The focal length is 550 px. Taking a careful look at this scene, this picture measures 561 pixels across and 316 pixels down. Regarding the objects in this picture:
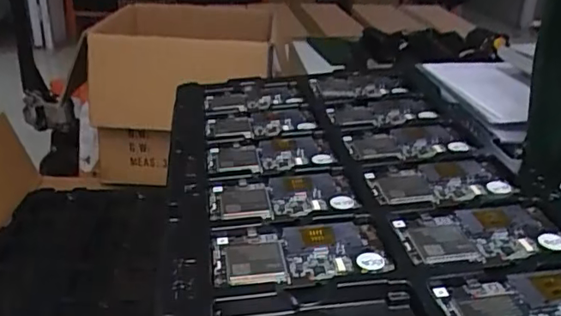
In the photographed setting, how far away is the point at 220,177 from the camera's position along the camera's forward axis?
1.686 ft

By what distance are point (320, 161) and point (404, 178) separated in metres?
0.083

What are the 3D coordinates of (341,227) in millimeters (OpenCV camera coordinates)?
(48, 55, 432)

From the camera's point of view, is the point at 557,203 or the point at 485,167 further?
the point at 485,167

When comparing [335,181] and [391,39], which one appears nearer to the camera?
[335,181]

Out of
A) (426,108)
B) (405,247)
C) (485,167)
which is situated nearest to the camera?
(405,247)

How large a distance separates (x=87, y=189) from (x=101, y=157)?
7.3cm

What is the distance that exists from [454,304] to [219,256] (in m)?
0.169

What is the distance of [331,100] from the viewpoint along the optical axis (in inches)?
27.50

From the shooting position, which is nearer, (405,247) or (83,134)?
(405,247)

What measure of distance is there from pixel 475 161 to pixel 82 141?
1.519 m

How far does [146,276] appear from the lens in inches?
35.33

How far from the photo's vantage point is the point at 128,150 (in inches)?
45.38

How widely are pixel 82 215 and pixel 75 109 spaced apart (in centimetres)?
78.9

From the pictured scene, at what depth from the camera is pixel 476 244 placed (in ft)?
1.353

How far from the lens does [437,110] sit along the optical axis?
0.648 meters

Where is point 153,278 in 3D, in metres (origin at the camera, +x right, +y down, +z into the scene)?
(-0.205, 0.194, 0.886)

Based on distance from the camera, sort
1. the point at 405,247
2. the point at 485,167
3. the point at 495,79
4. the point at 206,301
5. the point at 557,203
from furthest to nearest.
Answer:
the point at 495,79, the point at 485,167, the point at 557,203, the point at 405,247, the point at 206,301

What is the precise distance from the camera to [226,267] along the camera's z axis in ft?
1.301

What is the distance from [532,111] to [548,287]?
232 millimetres

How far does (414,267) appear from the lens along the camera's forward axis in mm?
388

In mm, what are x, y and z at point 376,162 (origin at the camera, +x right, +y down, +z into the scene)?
(93, 5, 536)

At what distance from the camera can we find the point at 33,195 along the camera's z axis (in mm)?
1167
